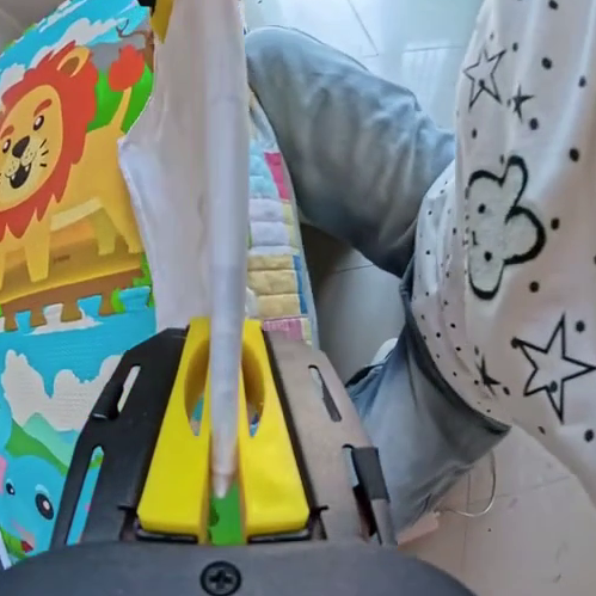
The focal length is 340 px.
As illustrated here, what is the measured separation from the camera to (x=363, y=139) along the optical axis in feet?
1.40

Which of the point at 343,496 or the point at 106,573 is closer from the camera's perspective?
the point at 106,573

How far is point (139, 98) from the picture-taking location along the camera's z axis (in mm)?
373

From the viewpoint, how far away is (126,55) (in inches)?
15.15

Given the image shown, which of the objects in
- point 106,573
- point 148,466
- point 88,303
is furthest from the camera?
point 88,303

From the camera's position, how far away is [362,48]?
3.339ft

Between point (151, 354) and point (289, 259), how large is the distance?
0.30 meters

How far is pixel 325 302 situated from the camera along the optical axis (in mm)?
923

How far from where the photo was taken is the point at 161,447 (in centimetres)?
6.8

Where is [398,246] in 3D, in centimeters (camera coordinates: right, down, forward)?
(16.2, -8.2, 53.1)

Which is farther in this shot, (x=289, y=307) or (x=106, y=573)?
(x=289, y=307)

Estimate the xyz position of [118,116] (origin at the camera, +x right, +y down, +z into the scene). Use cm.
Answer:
(-23.3, -25.4, 37.7)

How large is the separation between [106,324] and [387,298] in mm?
703

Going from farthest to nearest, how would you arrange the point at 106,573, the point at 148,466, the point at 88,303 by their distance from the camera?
the point at 88,303 → the point at 148,466 → the point at 106,573

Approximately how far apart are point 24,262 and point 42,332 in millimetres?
122

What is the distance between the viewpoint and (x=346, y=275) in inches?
36.07

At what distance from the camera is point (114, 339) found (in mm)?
358

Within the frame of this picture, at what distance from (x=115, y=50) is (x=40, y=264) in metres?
0.36

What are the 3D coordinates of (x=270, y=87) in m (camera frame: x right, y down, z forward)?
(-0.026, -0.279, 0.400)

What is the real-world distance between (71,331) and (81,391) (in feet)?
0.27

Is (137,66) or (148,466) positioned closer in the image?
(148,466)

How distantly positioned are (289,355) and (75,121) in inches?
20.65

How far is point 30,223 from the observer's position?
0.40 m
